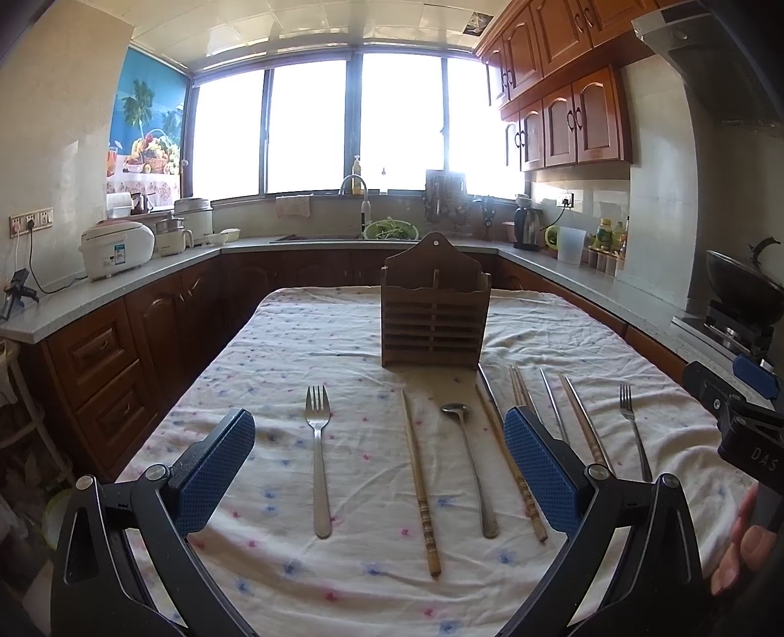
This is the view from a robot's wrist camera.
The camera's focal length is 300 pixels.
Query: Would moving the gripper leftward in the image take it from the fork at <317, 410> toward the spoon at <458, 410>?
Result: no
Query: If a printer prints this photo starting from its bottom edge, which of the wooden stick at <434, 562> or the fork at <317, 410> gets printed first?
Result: the wooden stick
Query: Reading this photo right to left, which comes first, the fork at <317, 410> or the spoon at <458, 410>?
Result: the spoon
